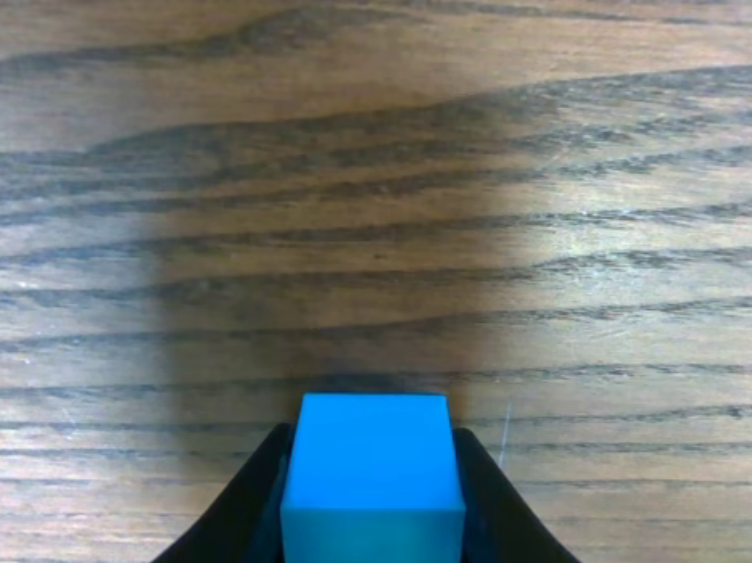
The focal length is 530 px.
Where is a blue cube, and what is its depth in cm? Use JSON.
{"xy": [374, 505], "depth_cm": 7.0}
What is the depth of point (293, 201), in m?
0.08
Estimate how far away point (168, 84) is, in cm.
7.5
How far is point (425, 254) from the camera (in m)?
0.08
